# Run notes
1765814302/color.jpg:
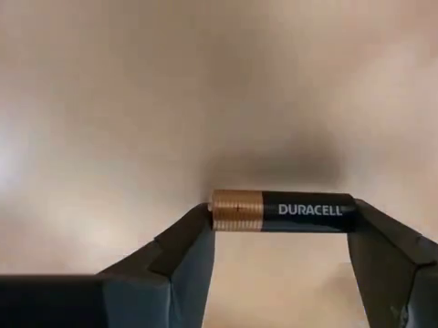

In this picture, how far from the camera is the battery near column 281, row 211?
0.089 m
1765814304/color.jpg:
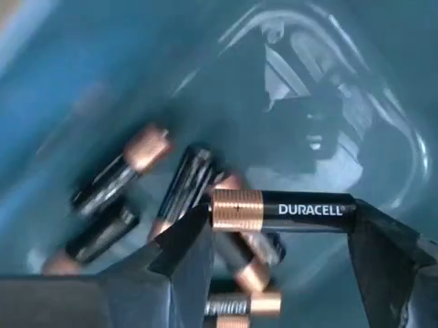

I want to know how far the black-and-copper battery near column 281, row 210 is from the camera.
0.088 m
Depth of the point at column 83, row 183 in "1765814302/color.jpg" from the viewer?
0.099 m
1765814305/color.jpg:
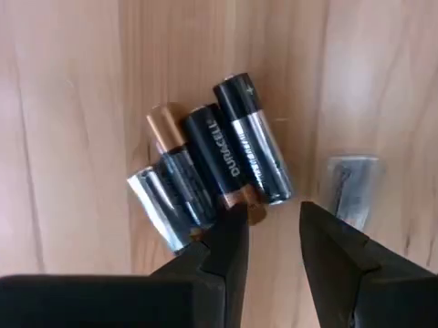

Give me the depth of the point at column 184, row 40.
0.110 m
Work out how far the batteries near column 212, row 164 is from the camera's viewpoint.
0.105 m
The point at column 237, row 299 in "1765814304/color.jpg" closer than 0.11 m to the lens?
no
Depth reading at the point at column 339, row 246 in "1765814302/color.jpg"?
0.133 m
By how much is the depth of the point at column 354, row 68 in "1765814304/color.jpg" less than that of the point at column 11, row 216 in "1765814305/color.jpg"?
0.024 m
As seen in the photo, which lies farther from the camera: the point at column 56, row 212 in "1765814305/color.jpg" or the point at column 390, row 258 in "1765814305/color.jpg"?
the point at column 56, row 212 in "1765814305/color.jpg"
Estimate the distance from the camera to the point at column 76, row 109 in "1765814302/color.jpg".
0.085 m
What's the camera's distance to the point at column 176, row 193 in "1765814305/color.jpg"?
0.111 m
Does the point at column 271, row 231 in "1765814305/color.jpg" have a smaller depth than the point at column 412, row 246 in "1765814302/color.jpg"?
no
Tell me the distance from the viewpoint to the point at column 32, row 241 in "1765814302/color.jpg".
0.111 m
